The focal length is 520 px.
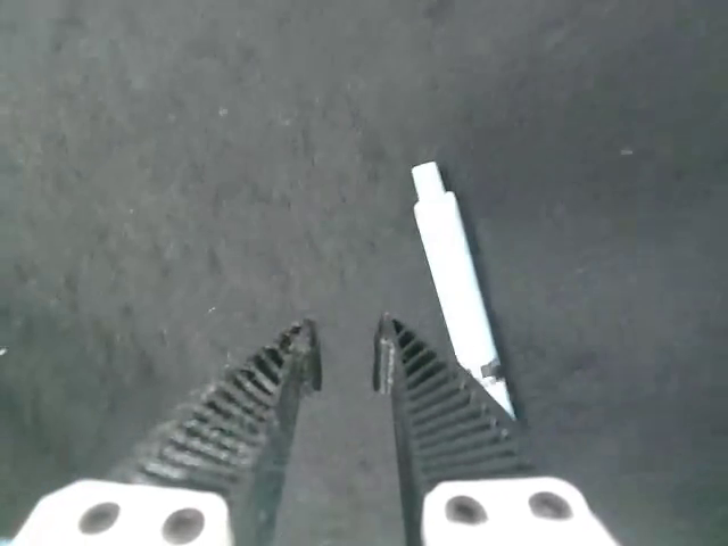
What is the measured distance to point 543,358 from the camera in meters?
0.166

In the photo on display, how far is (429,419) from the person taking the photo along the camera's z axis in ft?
0.314

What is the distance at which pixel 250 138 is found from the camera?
0.164 metres

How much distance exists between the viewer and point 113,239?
0.178 metres

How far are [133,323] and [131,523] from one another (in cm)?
12.4

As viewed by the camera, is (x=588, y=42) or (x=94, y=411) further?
(x=94, y=411)

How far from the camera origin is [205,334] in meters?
0.181

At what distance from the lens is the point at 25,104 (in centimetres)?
17.2

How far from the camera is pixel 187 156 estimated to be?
168 mm

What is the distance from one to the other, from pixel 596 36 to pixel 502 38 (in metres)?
0.026

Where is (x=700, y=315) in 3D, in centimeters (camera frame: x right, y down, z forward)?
(10.4, 1.5, 15.7)

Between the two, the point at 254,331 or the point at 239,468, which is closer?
the point at 239,468

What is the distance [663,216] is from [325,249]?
0.102 meters

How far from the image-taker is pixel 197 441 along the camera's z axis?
0.292 feet

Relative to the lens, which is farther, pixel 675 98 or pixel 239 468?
pixel 675 98

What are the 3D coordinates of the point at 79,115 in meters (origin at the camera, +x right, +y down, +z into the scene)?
(-0.091, -0.050, 0.170)

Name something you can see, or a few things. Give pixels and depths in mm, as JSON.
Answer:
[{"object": "white pen", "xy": [455, 286], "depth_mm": 158}]

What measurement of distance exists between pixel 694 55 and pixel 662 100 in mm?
14
